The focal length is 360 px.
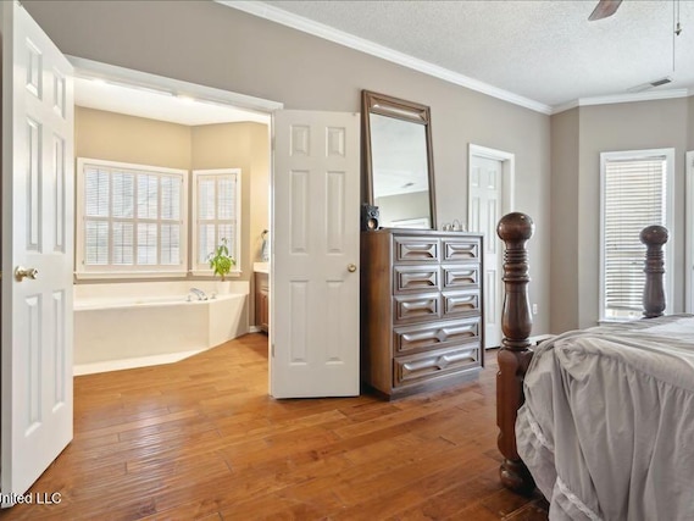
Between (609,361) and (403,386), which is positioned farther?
(403,386)

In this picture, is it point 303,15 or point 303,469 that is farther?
point 303,15

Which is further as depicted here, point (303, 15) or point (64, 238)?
point (303, 15)

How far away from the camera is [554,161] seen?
4.48 metres

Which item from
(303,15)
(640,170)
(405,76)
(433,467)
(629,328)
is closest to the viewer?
(629,328)

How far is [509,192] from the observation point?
13.6ft

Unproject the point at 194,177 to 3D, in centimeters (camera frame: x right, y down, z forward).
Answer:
(-216, -117, 509)

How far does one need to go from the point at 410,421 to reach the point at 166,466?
4.45 ft

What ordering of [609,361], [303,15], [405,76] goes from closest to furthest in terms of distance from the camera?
[609,361]
[303,15]
[405,76]

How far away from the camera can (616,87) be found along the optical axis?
388cm

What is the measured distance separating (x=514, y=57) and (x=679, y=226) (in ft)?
8.42

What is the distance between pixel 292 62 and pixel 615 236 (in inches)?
155

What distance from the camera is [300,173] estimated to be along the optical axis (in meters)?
2.59

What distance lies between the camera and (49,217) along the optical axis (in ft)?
5.64

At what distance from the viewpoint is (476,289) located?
302 cm

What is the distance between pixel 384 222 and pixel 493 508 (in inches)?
83.3

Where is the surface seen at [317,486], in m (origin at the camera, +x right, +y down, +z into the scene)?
(-0.13, 0.99, 1.59)

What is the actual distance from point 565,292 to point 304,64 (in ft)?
12.5

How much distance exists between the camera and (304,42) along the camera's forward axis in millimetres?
2780

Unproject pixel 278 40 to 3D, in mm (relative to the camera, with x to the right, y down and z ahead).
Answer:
(-508, -1629, 2675)

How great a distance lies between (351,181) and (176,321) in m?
2.55

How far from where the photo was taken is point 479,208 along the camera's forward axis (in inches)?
157

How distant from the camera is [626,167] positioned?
13.5ft
